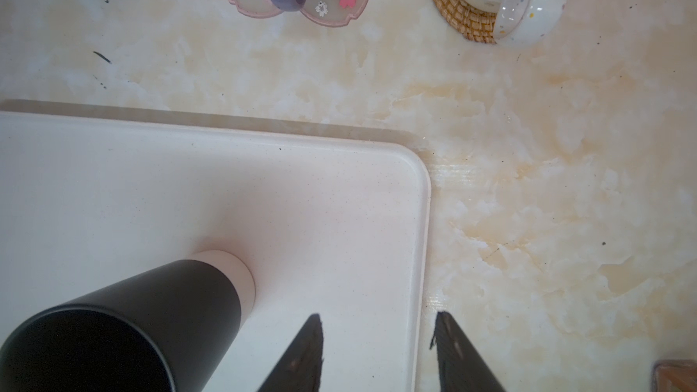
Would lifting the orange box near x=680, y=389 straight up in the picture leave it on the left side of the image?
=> no
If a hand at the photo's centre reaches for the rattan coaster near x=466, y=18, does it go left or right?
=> right
